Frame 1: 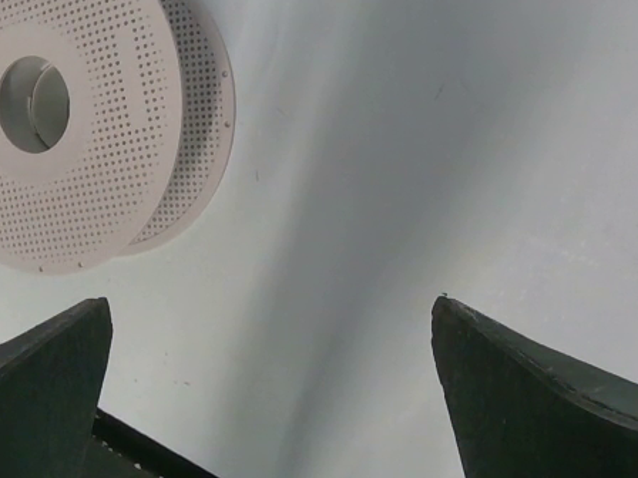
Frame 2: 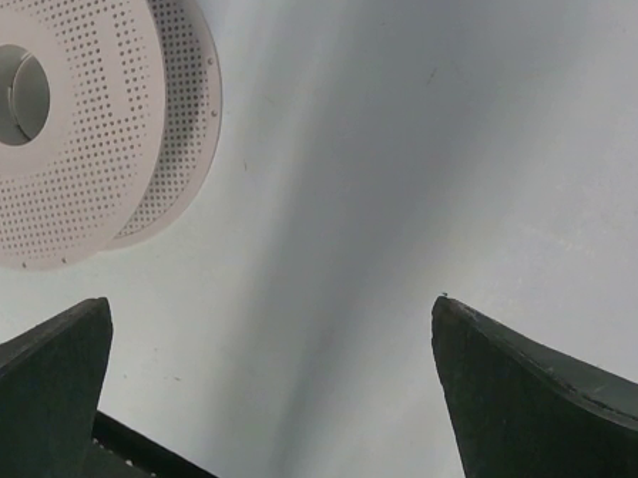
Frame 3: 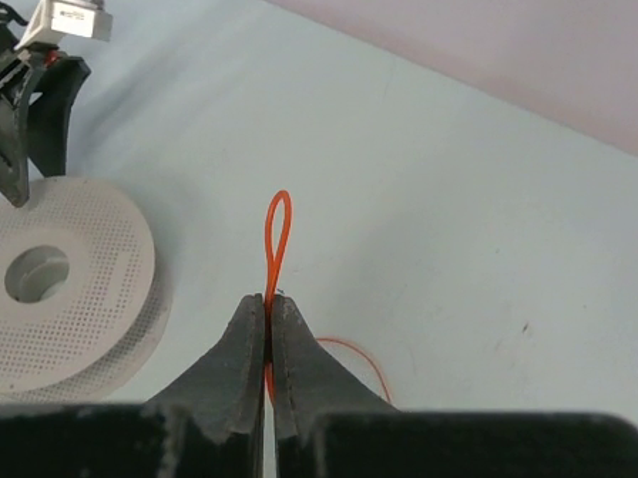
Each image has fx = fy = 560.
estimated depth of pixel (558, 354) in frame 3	48 cm
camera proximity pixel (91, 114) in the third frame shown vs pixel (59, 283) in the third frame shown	pixel (59, 283) in the third frame shown
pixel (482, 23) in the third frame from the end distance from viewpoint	29 cm
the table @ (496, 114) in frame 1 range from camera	30 cm
